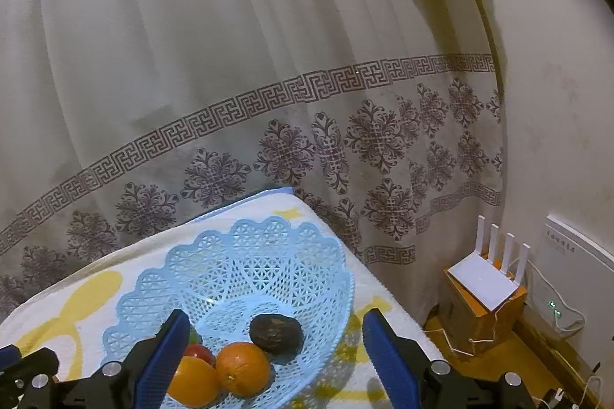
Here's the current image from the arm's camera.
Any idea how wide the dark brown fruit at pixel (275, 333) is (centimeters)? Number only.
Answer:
3.9
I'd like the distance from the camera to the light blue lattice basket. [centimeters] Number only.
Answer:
27.1
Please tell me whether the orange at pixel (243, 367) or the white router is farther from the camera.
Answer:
white router
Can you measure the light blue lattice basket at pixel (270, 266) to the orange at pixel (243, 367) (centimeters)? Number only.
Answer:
12.3
